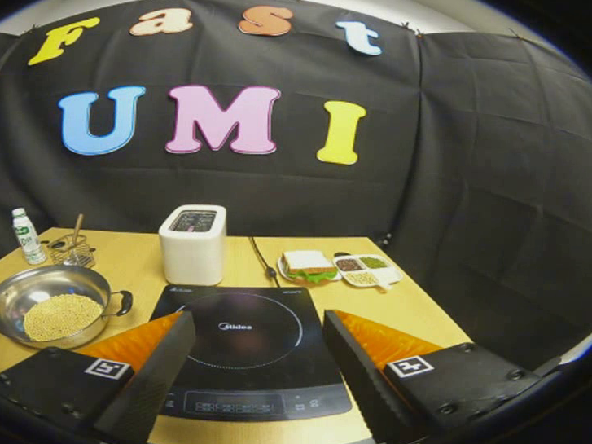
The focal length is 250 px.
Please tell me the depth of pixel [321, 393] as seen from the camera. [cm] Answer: About 21.5 cm
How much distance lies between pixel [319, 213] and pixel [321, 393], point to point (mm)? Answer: About 740 mm
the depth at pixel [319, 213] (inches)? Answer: About 35.7 in
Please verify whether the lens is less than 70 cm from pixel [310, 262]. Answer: Yes
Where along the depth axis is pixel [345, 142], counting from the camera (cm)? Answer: About 81.7 cm
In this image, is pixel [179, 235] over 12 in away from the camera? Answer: Yes
